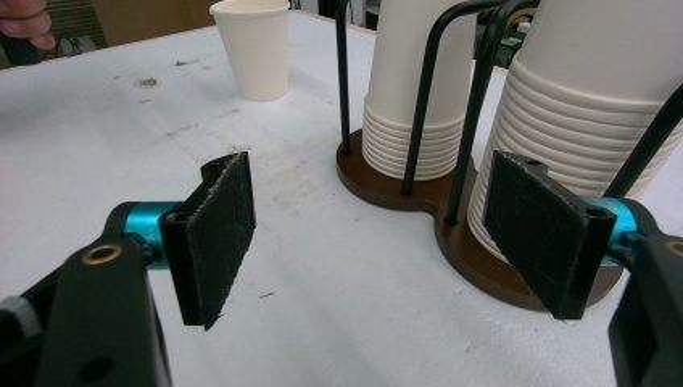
* **lens-to-point <126, 87> distance:** 0.415 m.
* **point <467, 189> z distance from camera:** 0.241 m.
* **far object point <567, 104> vs point <157, 66>:** Point <157, 66>.
* **point <129, 266> observed depth:** 0.066 m.
* **range point <129, 266> to point <157, 66>:** 0.486 m.
* **point <525, 126> distance to camera:** 0.157 m.
